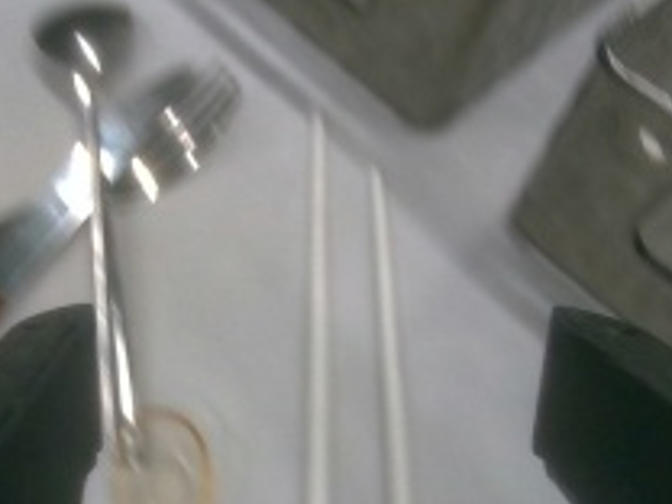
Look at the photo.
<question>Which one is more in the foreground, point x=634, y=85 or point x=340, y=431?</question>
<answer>point x=634, y=85</answer>
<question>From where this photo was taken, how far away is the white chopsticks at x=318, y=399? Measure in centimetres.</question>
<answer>20.7</answer>
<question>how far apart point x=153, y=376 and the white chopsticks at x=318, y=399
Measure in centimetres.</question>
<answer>5.0</answer>
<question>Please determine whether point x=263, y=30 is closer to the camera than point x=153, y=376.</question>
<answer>no</answer>
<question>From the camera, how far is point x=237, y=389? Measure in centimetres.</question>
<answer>20.6</answer>
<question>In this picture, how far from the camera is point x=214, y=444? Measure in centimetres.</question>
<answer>19.8</answer>
